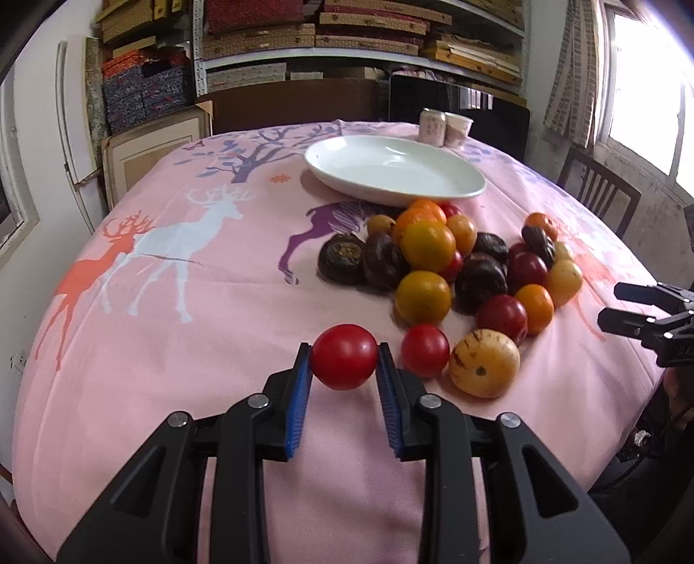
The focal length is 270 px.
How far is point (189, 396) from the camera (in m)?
0.124
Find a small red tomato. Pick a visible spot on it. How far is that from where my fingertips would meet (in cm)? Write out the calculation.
Where the fingertips would meet: pixel (342, 355), depth ~ 13.1 cm
Small red tomato: pixel (345, 351), depth ~ 10.5 cm
Ahead = object depth - fingertip depth = 10.5 - 13.1 = -2.6 cm
Right of the fingertips ~ 0.1 cm
Down from the fingertips ~ -0.8 cm
Total distance = sqrt(ahead**2 + right**2 + down**2) = sqrt((-2.6)**2 + 0.1**2 + (-0.8)**2) = 2.7 cm
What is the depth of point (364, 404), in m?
0.134
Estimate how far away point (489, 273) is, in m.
0.166
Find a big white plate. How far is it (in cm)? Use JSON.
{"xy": [391, 171], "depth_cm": 37.6}
